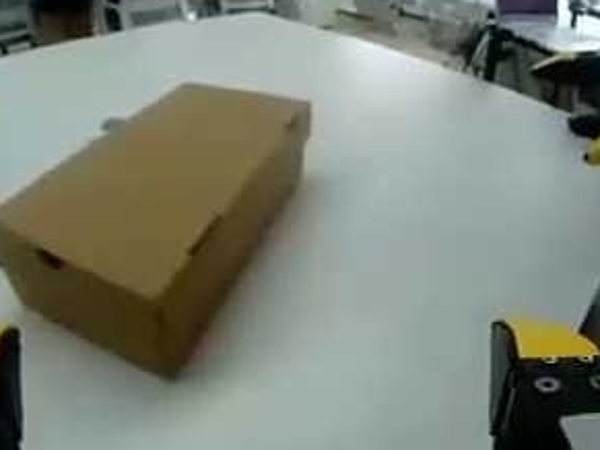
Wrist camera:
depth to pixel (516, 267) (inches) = 15.3
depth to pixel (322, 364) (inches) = 11.9
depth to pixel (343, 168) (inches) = 20.4
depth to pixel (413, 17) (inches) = 167.3
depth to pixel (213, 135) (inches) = 14.7
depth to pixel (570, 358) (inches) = 3.6
